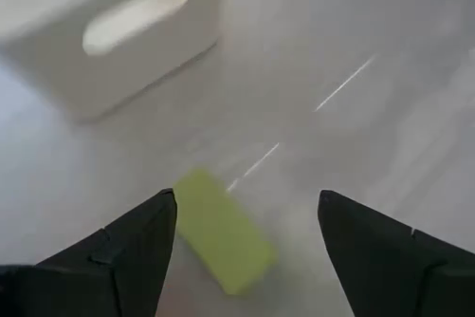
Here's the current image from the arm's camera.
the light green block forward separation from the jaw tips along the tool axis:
0.03 meters
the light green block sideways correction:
Left 0.01 meters
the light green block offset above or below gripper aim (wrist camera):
Down 0.03 meters
